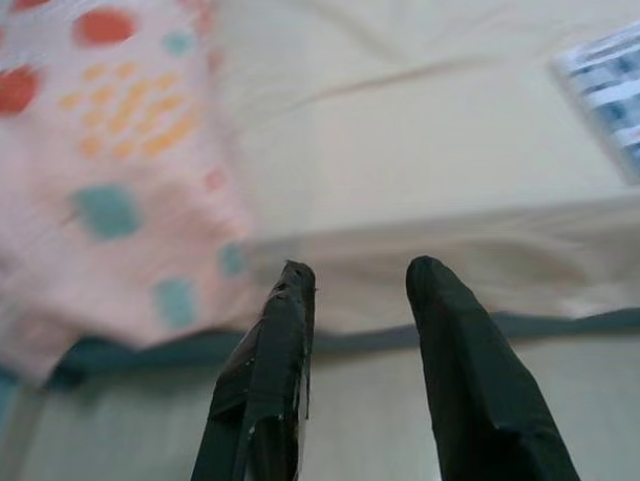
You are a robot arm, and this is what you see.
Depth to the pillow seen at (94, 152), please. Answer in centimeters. 38.7
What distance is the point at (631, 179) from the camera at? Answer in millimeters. 434
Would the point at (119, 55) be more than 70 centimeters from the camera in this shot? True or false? false
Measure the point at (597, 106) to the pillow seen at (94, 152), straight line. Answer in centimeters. 52.9
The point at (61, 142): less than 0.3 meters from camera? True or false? false
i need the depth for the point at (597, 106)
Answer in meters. 0.476
